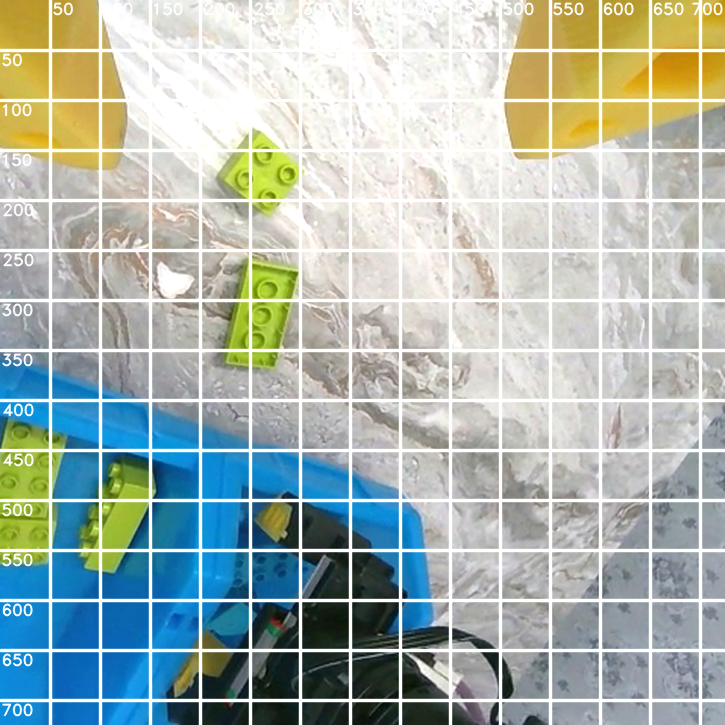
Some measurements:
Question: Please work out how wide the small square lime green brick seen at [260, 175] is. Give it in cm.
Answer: 3.4

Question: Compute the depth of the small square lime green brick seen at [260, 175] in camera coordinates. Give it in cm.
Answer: 30.8

